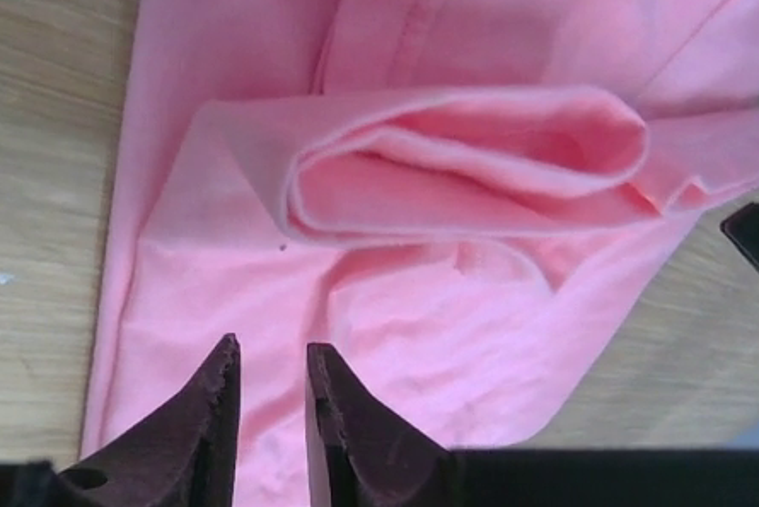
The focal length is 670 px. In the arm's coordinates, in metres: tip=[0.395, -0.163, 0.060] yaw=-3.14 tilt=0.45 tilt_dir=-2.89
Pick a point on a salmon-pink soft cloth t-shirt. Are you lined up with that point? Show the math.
Salmon-pink soft cloth t-shirt: at (410, 180)
Going straight down, the gripper lands at: (223, 258)
Error right in the image ≈ 0.032 m
Error up in the image ≈ 0.034 m
Image right, in the arm's axes = (cos(yaw), sin(yaw)) = (cos(-3.14), sin(-3.14)) = (-1.000, -0.002)
Image up, in the arm's axes = (-sin(yaw), cos(yaw)) = (0.002, -1.000)
Move = error right · image right + error up · image up = 0.032 · (-1.000, -0.002) + 0.034 · (0.002, -1.000) = (-0.032, -0.034) m
Target = tip + move = (0.395, -0.163) + (-0.032, -0.034) = (0.363, -0.197) m
Distance to move = √((-0.032)² + (-0.034)²) = 0.047 m
Lined up (within 0.02 m)? 0.047 ≥ 0.02, so no
